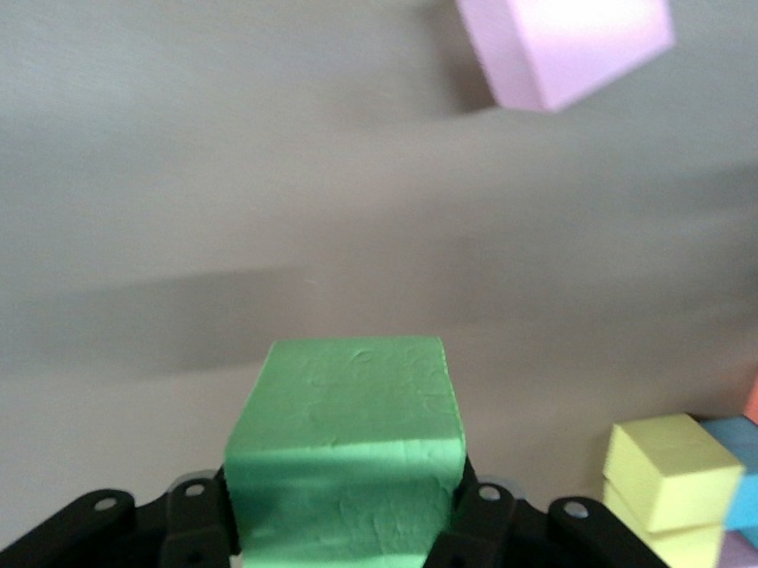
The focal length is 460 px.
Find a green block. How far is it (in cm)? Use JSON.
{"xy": [346, 449], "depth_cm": 11.1}
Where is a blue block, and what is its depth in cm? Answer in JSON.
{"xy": [736, 432], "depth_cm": 38.4}
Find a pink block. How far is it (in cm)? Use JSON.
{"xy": [546, 52], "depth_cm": 19.6}
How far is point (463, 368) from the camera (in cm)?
33.4
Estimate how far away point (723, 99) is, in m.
0.28
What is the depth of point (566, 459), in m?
0.39
